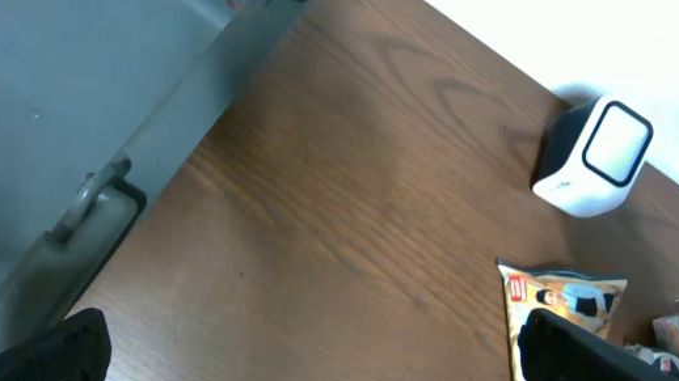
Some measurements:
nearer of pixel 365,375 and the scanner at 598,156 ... pixel 365,375
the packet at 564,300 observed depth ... 51 cm
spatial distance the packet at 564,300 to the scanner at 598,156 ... 17 cm
